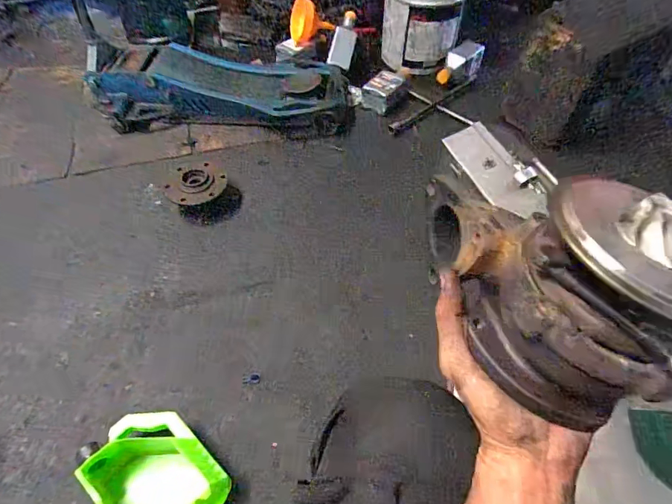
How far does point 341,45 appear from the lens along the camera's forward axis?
149.0cm

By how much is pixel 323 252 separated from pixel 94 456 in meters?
0.678

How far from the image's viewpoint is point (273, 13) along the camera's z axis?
175.7 centimetres

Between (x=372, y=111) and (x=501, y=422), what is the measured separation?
129.0 cm

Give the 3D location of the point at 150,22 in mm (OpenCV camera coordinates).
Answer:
(-731, -904, 1678)

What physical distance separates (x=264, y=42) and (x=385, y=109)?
2.460 ft

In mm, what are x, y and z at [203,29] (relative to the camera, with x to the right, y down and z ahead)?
(-575, -965, 1845)

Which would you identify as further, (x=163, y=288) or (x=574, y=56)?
(x=574, y=56)

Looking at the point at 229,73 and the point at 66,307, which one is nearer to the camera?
the point at 66,307

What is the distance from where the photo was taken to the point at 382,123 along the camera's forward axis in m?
1.412

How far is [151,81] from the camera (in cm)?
137.1

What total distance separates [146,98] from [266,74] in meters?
0.401

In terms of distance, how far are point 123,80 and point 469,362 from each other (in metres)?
1.494

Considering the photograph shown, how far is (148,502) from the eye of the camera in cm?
70.7

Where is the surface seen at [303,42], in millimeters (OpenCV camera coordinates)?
(-123, -788, 1602)

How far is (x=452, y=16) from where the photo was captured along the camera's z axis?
1.478 m

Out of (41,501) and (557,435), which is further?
(41,501)

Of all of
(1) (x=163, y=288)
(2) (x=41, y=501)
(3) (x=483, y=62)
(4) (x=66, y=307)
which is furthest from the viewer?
(3) (x=483, y=62)

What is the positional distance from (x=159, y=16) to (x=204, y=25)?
20.2cm

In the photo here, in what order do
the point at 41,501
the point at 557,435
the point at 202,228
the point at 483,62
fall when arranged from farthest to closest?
the point at 483,62, the point at 202,228, the point at 41,501, the point at 557,435

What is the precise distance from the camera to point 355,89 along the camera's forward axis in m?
1.477

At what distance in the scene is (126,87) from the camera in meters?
1.361

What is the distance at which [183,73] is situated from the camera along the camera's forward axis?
1387 millimetres
